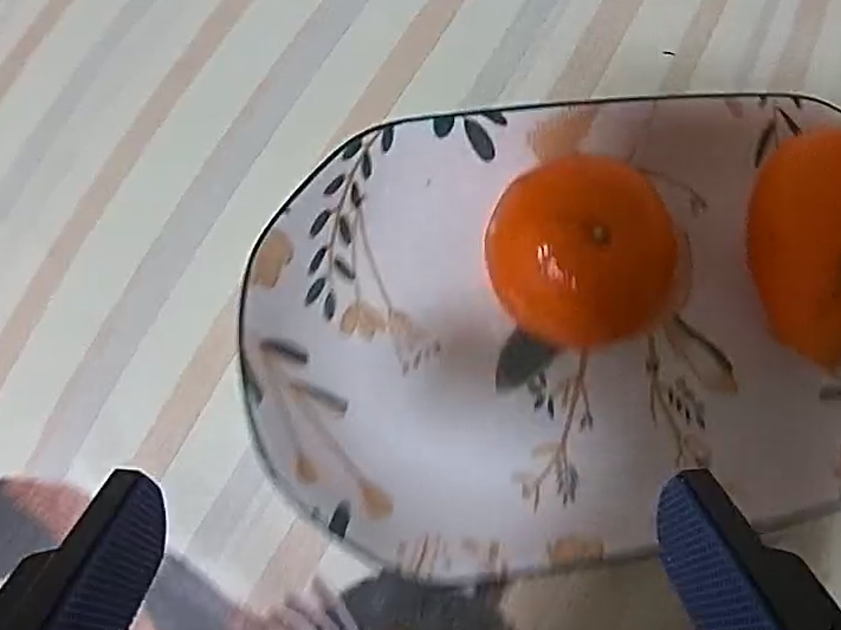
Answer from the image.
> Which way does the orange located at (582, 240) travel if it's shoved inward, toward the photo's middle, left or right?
left
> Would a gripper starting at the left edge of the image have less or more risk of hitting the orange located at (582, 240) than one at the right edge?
less
